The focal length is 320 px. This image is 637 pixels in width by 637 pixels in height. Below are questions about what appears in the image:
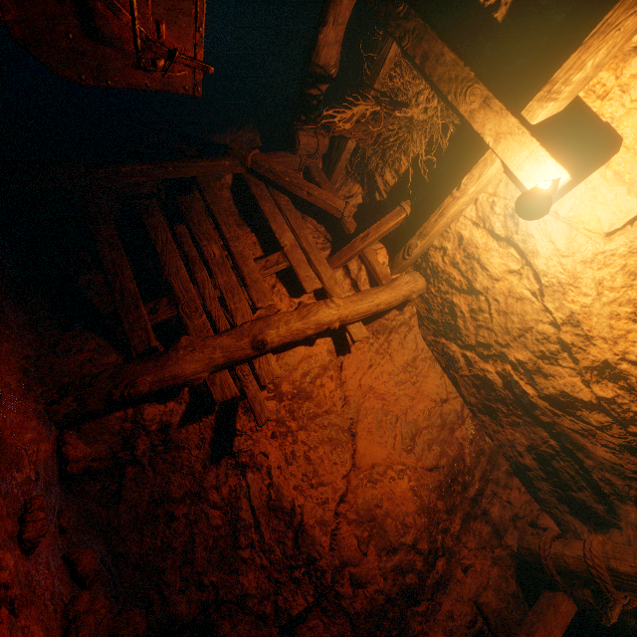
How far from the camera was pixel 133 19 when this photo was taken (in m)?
1.62

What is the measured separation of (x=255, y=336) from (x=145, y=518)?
75.5 inches

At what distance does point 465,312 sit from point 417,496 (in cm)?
235

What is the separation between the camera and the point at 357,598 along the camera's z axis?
10.0 ft

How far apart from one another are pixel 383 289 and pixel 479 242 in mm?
1235

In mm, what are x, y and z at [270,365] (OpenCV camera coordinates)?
(-520, 510, 3434)

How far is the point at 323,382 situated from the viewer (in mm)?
3979

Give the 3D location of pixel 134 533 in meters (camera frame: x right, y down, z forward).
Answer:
(-1.64, 1.92, 2.84)

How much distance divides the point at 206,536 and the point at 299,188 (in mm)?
4215

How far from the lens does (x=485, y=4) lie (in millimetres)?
3068

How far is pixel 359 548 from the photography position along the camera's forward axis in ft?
10.6

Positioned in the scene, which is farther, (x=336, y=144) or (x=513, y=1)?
(x=336, y=144)

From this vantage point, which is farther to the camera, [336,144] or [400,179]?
[336,144]

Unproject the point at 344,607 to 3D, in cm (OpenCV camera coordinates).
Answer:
(25, 271, 299)

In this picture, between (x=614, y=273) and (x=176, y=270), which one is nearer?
(x=614, y=273)

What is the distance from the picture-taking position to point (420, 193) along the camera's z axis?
4250 millimetres

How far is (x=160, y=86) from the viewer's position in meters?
2.04

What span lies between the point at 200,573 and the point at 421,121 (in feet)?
17.5

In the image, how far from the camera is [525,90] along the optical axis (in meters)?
2.78

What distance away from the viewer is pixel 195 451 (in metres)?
3.24

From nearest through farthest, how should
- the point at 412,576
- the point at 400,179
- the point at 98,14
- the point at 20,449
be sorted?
the point at 98,14
the point at 20,449
the point at 412,576
the point at 400,179

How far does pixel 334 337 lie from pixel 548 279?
244 centimetres

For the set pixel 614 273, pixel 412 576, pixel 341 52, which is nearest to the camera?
pixel 614 273
